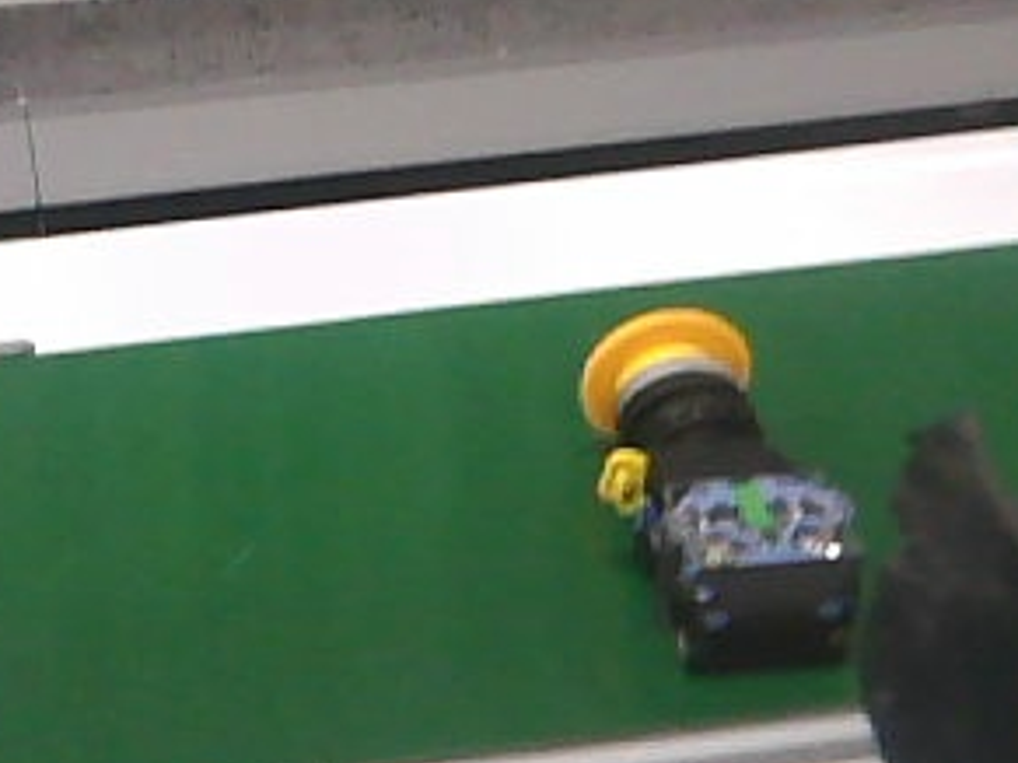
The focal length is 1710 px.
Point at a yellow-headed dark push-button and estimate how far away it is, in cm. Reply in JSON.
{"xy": [753, 554], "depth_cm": 32.6}
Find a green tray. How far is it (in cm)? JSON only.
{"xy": [250, 558], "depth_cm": 36.8}
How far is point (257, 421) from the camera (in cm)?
41.0
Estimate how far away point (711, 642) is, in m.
0.33
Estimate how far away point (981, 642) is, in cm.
9.3
